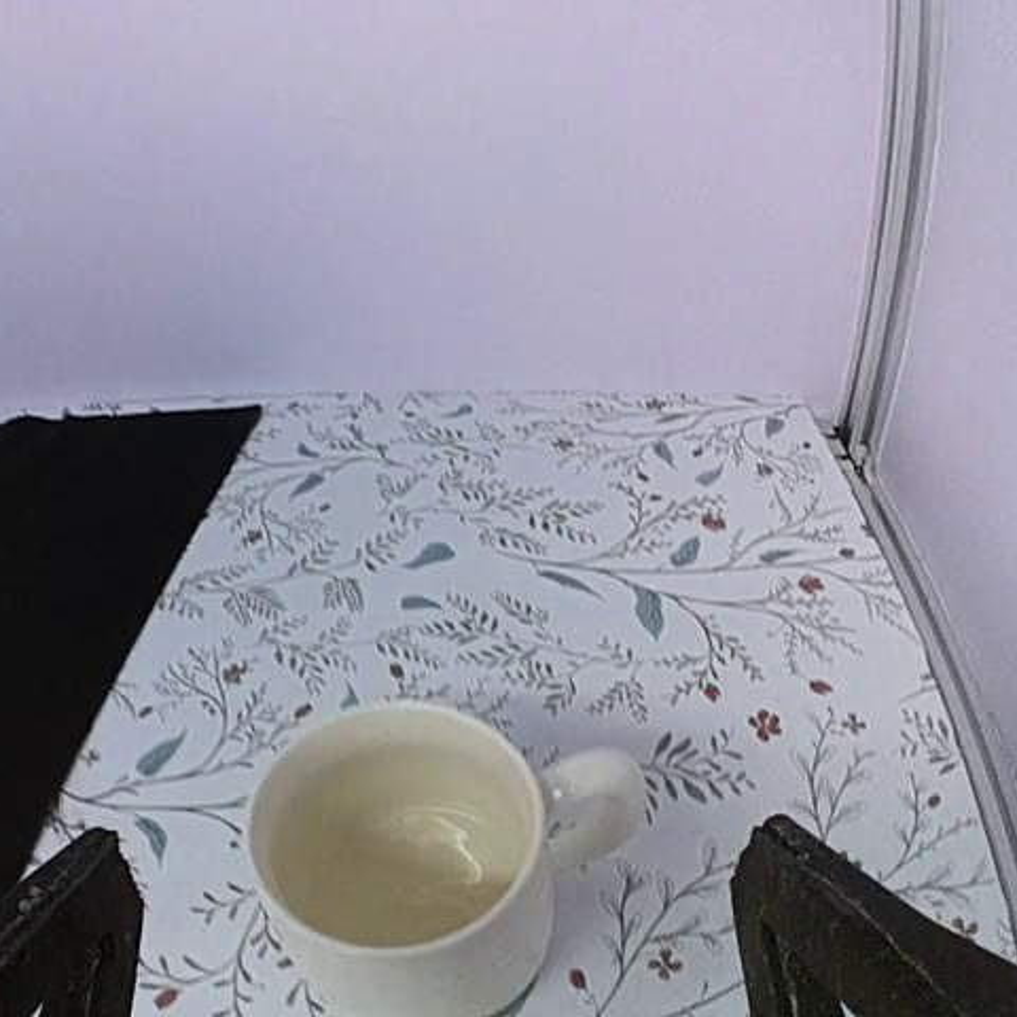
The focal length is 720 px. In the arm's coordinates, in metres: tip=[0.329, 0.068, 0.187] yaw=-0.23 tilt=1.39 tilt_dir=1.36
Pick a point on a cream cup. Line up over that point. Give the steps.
Cream cup: at (403, 848)
Spot straight below the gripper: below the image
Offset right in the image: about -0.028 m
Offset up in the image: about 0.087 m
Image right, in the arm's axes = (cos(yaw), sin(yaw)) = (cos(-0.23), sin(-0.23)) = (0.974, -0.228)
Image up, in the arm's axes = (-sin(yaw), cos(yaw)) = (0.228, 0.974)
Move = offset right * image right + offset up * image up = -0.028 * (0.974, -0.228) + 0.087 * (0.228, 0.974) = (-0.007, 0.091) m
Target = tip + move = (0.329, 0.068) + (-0.007, 0.091) = (0.322, 0.159) m
Length of the move = sqrt((-0.007)^2 + 0.091^2) = 0.091 m
Lined up before the move (within 0.02 m)? 0.091 >= 0.02, so no
